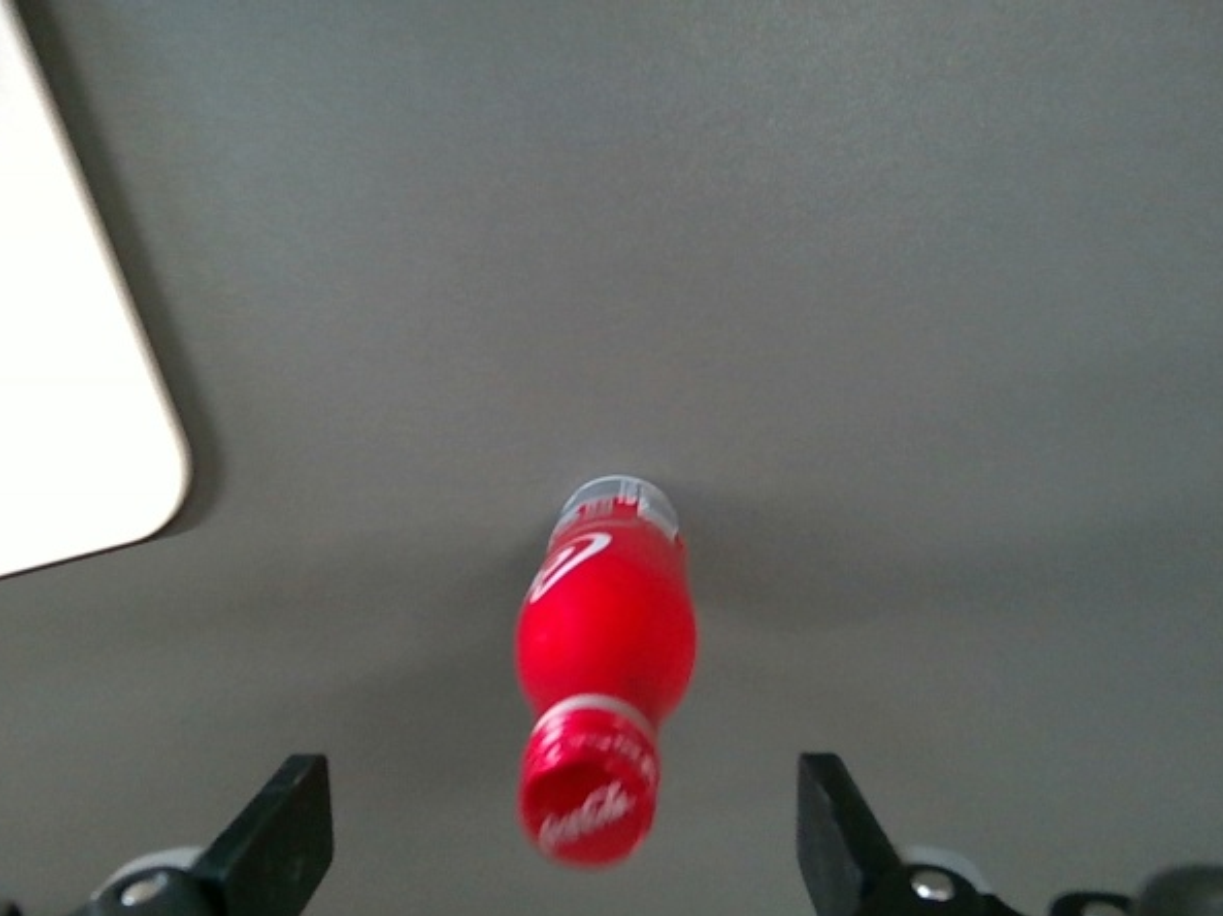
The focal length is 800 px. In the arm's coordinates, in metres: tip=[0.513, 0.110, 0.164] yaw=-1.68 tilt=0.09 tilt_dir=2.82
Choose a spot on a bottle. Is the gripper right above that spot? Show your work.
Bottle: pixel (607, 628)
Spot straight below the gripper: (555, 769)
Gap right in the picture ≈ 0.010 m
Gap up in the picture ≈ 0.012 m
Picture right, in the arm's axes = (cos(yaw), sin(yaw)) = (cos(-1.68), sin(-1.68)) = (-0.109, -0.994)
Picture up, in the arm's axes = (-sin(yaw), cos(yaw)) = (0.994, -0.109)
Move = gap right * picture right + gap up * picture up = 0.010 * (-0.109, -0.994) + 0.012 * (0.994, -0.109) = (0.011, -0.011) m
Goal = tip + move = (0.513, 0.110) + (0.011, -0.011) = (0.524, 0.099) m
Length of the move = sqrt(0.011^2 + (-0.011)^2) = 0.016 m
Lined up (within 0.02 m)? 0.016 < 0.02, so yes
